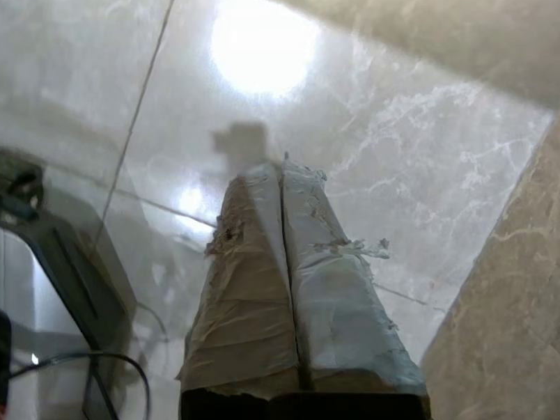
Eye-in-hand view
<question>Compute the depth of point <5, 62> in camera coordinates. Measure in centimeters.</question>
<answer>Approximately 59.6 centimeters.</answer>
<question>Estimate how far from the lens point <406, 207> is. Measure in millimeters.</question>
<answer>Approximately 701 millimeters.</answer>
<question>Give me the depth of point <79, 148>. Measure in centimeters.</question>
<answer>Approximately 63.7 centimeters.</answer>
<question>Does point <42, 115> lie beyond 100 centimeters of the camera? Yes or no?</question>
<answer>No.</answer>
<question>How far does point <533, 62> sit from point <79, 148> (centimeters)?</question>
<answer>Approximately 66.8 centimeters.</answer>
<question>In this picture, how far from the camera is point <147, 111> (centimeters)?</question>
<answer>Approximately 63.0 centimeters.</answer>
